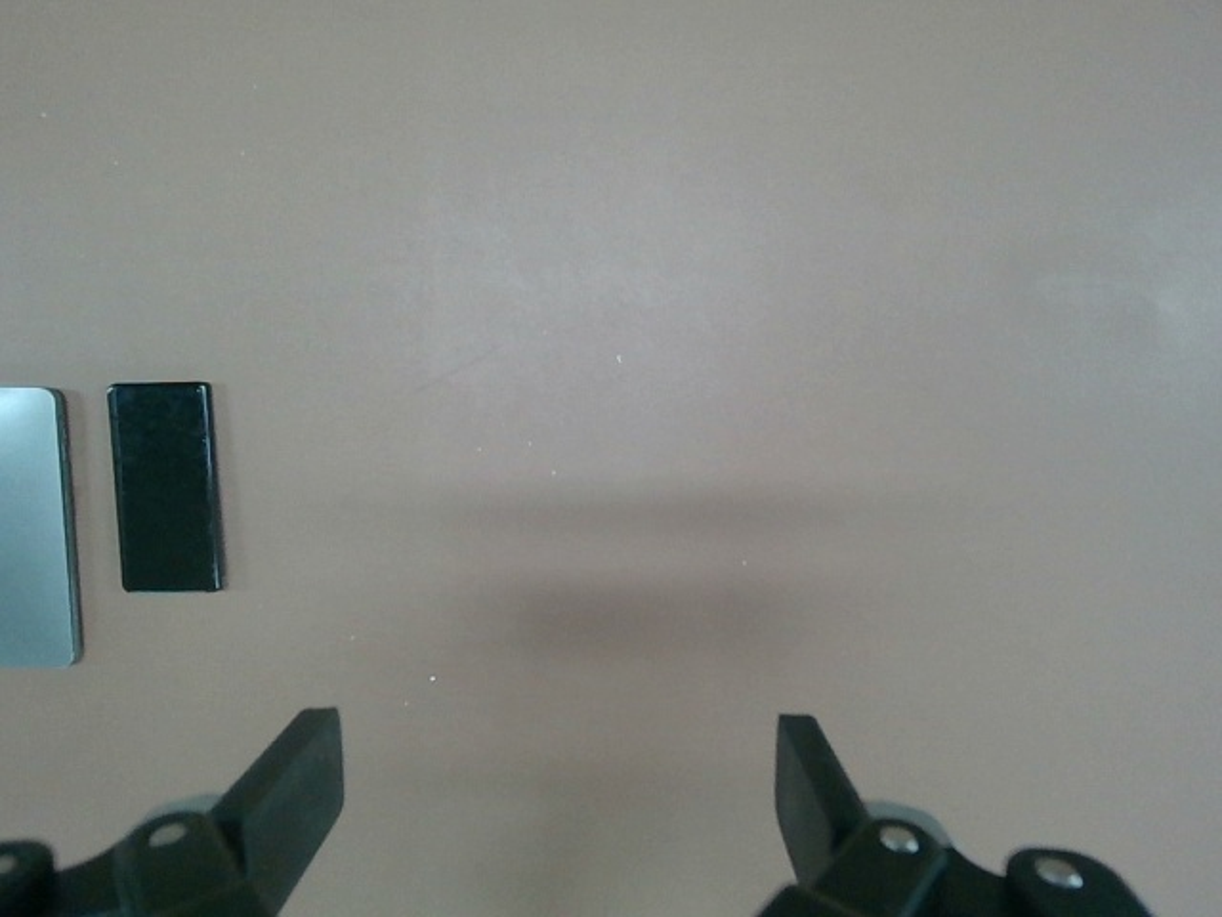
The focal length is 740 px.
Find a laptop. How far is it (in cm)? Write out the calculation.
Pixel: (35, 528)
Opposite edges: (41, 388), (41, 665)
Apparent size = 665 - 388 = 277 px
Physical size ~ 21.1 cm
Distance = focal length * physical size / apparent size = 740 * 21.1 / 277 = 56.4 cm
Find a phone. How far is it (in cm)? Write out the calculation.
Pixel: (165, 486)
Opposite edges: (158, 383), (174, 590)
Apparent size = sqrt((174 - 158)**2 + (590 - 383)**2) = 208 px
Physical size ~ 15.7 cm
Distance = focal length * physical size / apparent size = 740 * 15.7 / 208 = 55.9 cm
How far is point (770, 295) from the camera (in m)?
0.546
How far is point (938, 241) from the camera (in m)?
0.545
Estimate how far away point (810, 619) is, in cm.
57.4
